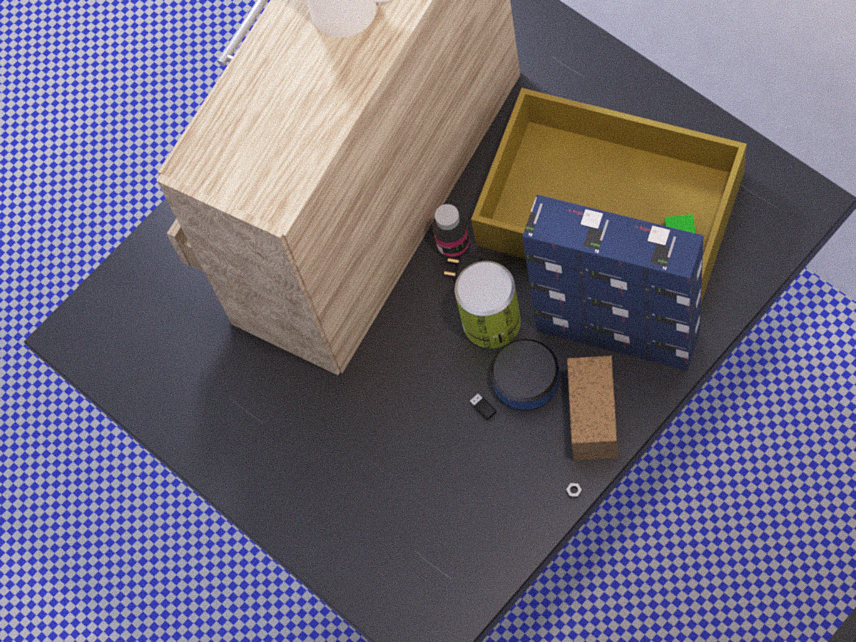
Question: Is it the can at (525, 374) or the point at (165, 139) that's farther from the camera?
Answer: the point at (165, 139)

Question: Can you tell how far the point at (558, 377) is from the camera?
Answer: 2.33m

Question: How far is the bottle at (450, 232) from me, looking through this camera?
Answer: 2.38m

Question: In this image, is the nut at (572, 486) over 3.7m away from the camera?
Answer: no

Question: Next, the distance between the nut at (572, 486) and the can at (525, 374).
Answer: 0.15m

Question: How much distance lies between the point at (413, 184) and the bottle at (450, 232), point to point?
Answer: 0.08m

